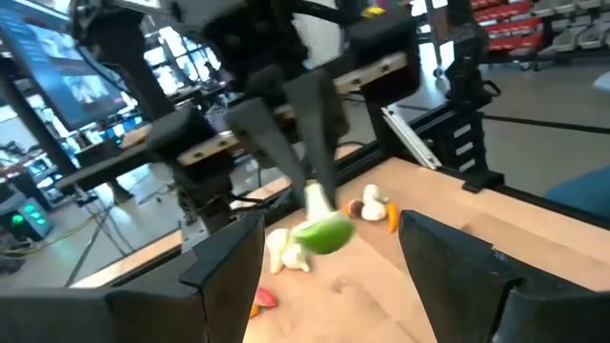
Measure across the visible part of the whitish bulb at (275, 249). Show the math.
True size ≈ 6.4 cm
Edge pixels: (270, 272), (280, 228)
Size in the image = √((280 - 270)² + (272 - 228)²) = 45 px
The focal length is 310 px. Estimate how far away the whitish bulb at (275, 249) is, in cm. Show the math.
Distance = focal length · true size / size in the image = 310 · 6.4 / 45 = 44.1 cm
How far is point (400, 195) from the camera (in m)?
0.498
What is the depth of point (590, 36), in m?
2.525
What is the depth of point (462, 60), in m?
0.644
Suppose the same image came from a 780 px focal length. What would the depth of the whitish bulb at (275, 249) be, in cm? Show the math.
Distance = focal length · true size / size in the image = 780 · 6.4 / 45 = 110.9 cm
